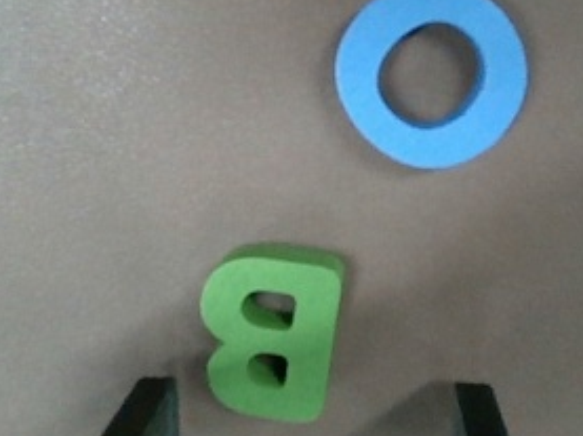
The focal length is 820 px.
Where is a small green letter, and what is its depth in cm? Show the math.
Pixel: (270, 298)
Edge pixels: (253, 416), (278, 245)
Size in the image = √((278 − 253)² + (416 − 245)²) = 173 px
True size ≈ 3.3 cm
Depth = focal length × true size / size in the image = 820 × 3.3 / 173 = 15.6 cm
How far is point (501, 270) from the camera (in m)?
0.155
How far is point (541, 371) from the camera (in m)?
0.158
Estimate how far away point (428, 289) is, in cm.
15.6
